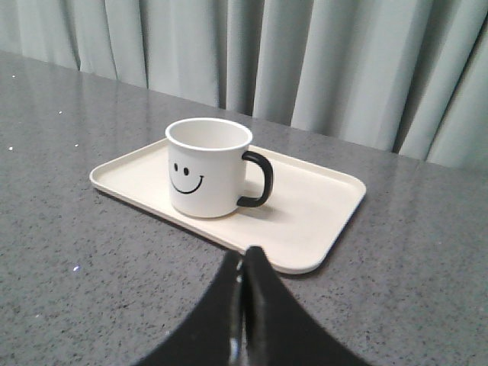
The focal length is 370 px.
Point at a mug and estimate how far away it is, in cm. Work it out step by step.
Position in the image: (207, 167)
Endpoints: (168, 170), (270, 164)
Span in pixels = sqrt((270 - 168)**2 + (170 - 164)**2) = 102 px
Real span ~ 11.0 cm
Distance = focal length * real span / span in pixels = 370 * 11.0 / 102 = 39.9 cm
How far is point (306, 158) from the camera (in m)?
0.589
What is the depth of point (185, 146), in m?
0.372
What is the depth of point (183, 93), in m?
0.815
